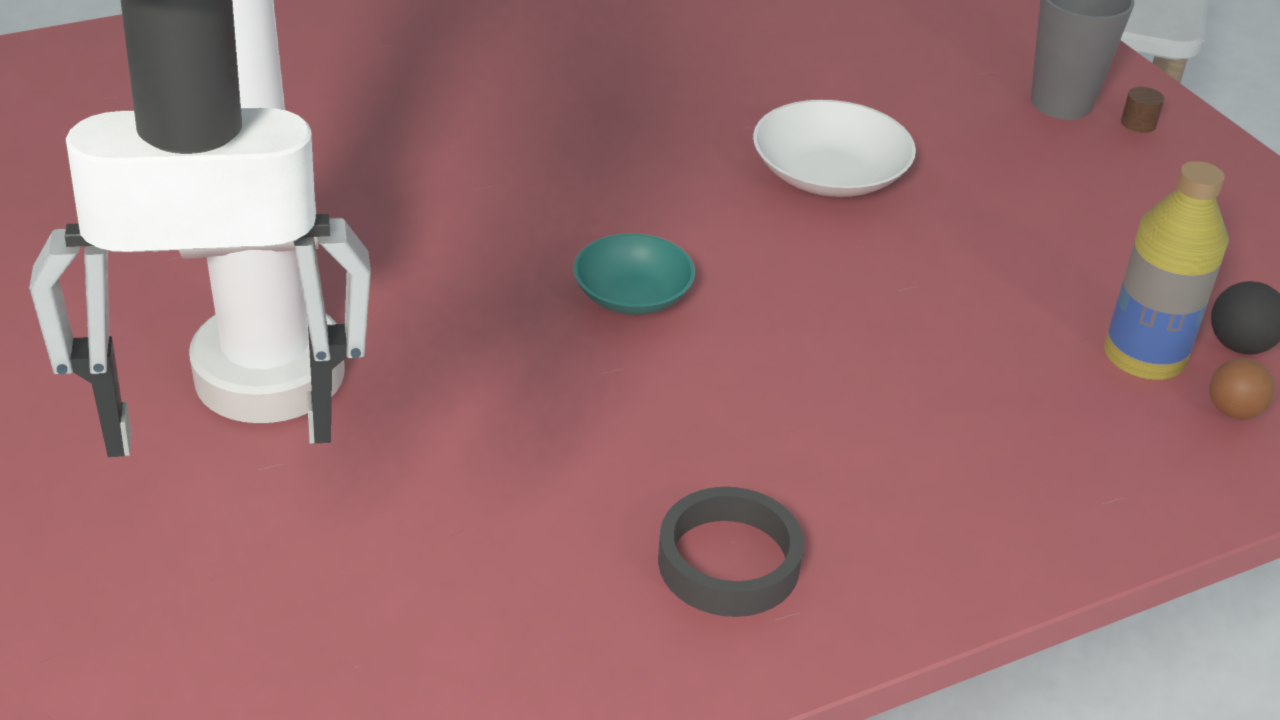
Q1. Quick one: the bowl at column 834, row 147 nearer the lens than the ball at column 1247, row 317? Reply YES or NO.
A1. NO.

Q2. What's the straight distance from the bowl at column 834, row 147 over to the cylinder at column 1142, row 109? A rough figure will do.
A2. The distance is about 29 cm.

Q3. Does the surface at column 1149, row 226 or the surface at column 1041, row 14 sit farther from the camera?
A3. The surface at column 1041, row 14 is farther.

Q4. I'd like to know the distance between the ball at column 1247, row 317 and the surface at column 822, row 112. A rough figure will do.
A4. My estimate is 43 cm.

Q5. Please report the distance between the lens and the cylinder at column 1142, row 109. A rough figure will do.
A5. Depth: 149 cm.

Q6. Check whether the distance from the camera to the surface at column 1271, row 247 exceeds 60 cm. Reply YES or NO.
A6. YES.

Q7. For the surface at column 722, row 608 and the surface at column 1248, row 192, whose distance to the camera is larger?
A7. The surface at column 1248, row 192 is the farther one.

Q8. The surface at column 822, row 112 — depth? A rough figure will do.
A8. Somewhere near 147 cm.

